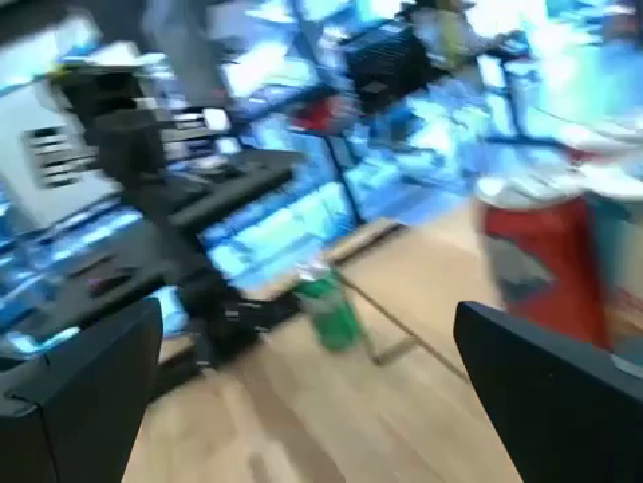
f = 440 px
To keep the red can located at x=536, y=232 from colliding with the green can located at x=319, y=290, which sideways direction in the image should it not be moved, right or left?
left
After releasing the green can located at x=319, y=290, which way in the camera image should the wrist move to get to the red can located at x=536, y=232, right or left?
right
